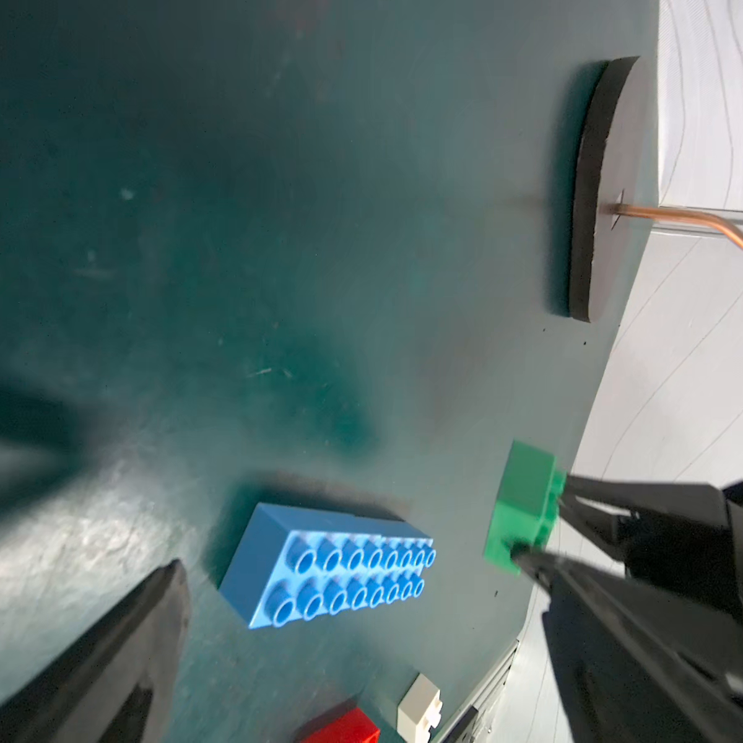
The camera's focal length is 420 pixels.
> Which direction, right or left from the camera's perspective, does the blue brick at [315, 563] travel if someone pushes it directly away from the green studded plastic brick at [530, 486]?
Left
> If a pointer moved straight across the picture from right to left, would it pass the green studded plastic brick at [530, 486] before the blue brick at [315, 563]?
Yes
